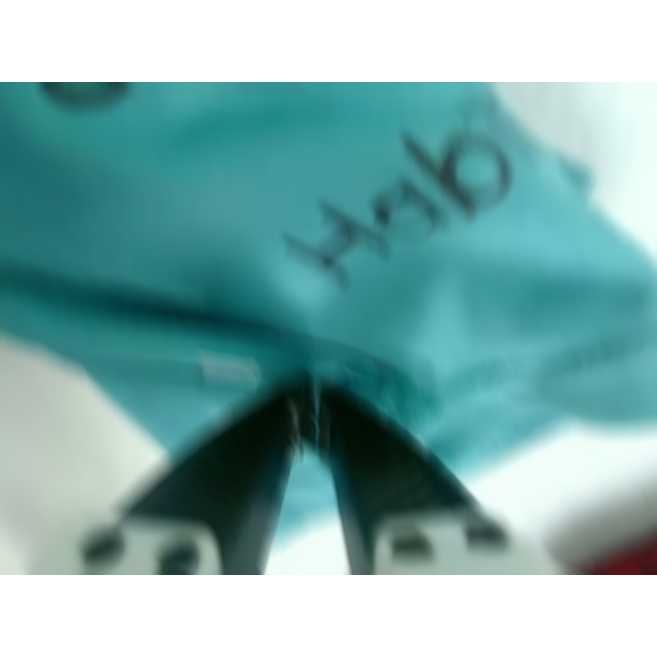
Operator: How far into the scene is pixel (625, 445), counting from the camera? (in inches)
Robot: It's roughly 6.4 inches from the lens.
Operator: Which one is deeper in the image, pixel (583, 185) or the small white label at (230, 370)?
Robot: The small white label at (230, 370) is deeper.
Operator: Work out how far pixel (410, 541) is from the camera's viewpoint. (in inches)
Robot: I'd say 3.0 inches.
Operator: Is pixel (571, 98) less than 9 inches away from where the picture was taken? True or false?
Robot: True
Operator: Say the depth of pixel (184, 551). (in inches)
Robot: 2.8 inches, roughly.
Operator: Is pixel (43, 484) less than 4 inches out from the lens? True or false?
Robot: False
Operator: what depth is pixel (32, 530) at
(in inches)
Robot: Roughly 8.2 inches from the viewpoint.
